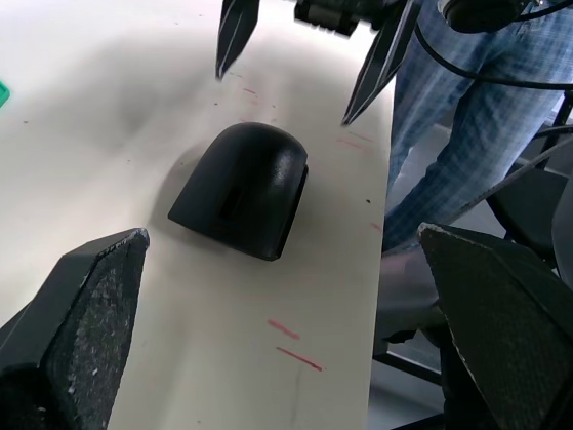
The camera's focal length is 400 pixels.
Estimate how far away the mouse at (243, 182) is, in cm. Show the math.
Actual size ≈ 6.2 cm
Opposite edges: (198, 163), (296, 206)
Apparent size = √((296 - 198)² + (206 - 163)²) = 107 px
Depth = focal length × actual size / apparent size = 400 × 6.2 / 107 = 23.2 cm
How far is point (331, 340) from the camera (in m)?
0.190
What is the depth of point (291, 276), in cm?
21.3
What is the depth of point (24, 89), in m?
0.276
